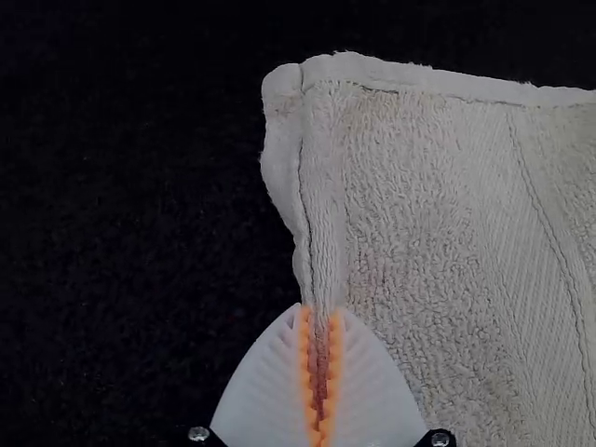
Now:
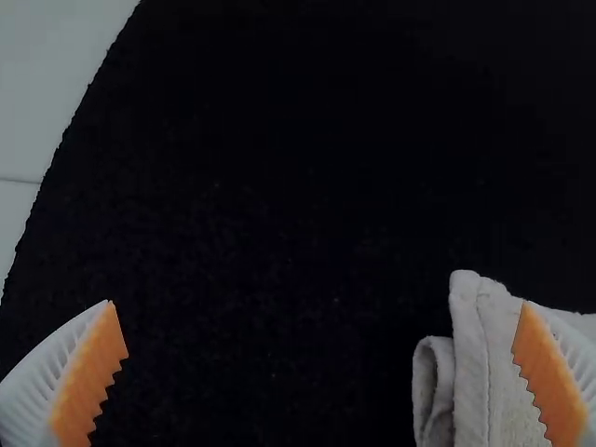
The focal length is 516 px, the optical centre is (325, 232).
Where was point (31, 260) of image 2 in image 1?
out of view
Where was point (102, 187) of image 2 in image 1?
out of view
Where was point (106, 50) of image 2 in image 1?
out of view
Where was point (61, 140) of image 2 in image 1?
out of view
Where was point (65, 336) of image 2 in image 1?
on the gripper
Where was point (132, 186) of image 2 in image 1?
out of view
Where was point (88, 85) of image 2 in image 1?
out of view
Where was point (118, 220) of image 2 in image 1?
out of view
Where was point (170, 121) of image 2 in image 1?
out of view
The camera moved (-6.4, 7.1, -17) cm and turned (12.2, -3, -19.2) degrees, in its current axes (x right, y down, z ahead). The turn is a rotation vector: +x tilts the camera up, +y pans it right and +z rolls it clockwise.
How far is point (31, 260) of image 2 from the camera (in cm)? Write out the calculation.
In image 1: out of view, so can't triangulate
Estimated depth: about 20.2 cm
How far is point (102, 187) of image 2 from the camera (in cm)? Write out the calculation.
In image 1: out of view, so can't triangulate
Estimated depth: about 23.3 cm
